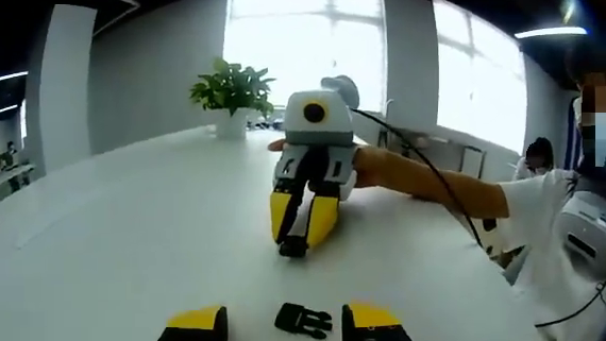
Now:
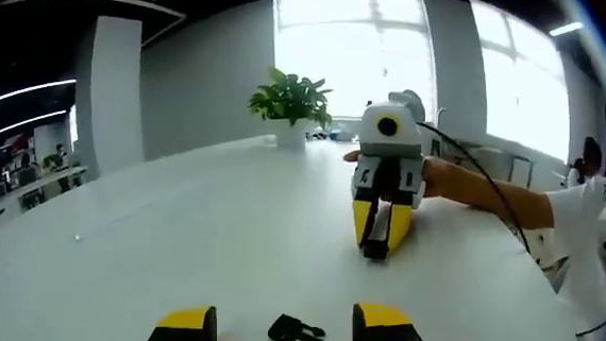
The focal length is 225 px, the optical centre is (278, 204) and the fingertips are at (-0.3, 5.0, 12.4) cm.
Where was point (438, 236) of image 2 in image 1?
[375, 228]
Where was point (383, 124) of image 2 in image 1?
[309, 110]
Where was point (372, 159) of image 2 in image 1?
[298, 148]
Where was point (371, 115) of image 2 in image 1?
[296, 100]
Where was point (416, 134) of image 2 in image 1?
[347, 120]
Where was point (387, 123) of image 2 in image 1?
[313, 109]
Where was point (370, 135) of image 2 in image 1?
[295, 122]
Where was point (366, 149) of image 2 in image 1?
[291, 137]
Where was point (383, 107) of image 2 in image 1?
[310, 92]
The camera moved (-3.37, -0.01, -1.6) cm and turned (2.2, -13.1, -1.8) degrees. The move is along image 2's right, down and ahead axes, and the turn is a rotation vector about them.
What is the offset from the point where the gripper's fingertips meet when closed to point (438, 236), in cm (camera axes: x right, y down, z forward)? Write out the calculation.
Same point in image 1: (375, 228)
Lens distortion: too large to triangulate
Depth ~ 21.2 cm
Right of the camera ~ 18.7 cm
Down from the camera ~ 3.7 cm
Offset = (right, down, depth) - fingertips = (18.7, 3.7, 21.2) - (-0.3, 5.0, 12.4) = (19.0, -1.3, 8.8) cm
Between the fingers? no
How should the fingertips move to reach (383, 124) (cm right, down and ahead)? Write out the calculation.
Same point in image 1: (309, 110)
Lens distortion: too large to triangulate
Depth ~ 22.3 cm
Right of the camera ~ 11.8 cm
Down from the camera ~ -9.0 cm
Offset = (right, down, depth) - fingertips = (11.8, -9.0, 22.3) - (-0.3, 5.0, 12.4) = (12.1, -14.0, 9.9) cm
Between the fingers? no
